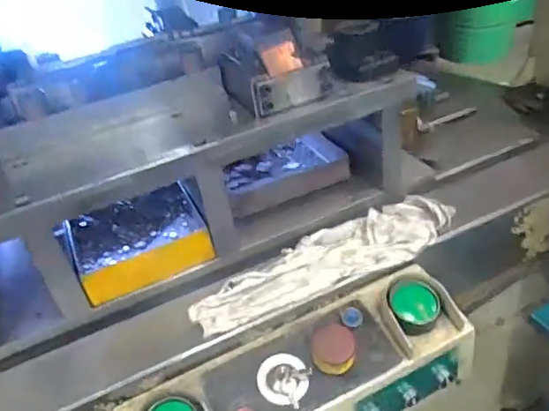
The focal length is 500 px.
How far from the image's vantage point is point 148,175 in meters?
0.69

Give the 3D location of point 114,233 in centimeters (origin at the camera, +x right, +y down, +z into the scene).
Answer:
(-28.6, 5.0, 89.8)

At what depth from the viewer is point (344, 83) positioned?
2.559 feet

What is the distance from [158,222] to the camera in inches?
36.08

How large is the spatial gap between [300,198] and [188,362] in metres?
0.37

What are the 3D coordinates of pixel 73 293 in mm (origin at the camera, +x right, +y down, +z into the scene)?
(-295, 129, 738)

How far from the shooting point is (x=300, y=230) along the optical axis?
855mm

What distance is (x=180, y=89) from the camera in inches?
32.43

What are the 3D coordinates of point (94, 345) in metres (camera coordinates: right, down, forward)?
(-0.277, 0.215, 0.772)

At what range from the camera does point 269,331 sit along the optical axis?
0.75 meters

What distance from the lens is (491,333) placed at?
3.965 ft

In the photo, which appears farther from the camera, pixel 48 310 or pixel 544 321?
pixel 544 321

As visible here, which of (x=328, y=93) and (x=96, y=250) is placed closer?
(x=328, y=93)

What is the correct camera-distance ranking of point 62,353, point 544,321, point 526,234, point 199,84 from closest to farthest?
1. point 62,353
2. point 199,84
3. point 526,234
4. point 544,321

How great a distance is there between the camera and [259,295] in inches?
30.01

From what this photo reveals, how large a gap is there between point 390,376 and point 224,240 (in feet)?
1.06

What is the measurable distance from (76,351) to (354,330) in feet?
1.37

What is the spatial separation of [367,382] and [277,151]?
1.703 ft

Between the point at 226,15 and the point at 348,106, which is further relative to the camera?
the point at 226,15

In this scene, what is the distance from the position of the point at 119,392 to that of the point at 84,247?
0.934 feet

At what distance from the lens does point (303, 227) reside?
853 millimetres

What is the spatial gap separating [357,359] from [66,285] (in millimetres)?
431

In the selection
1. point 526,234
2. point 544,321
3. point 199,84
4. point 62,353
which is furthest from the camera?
point 544,321
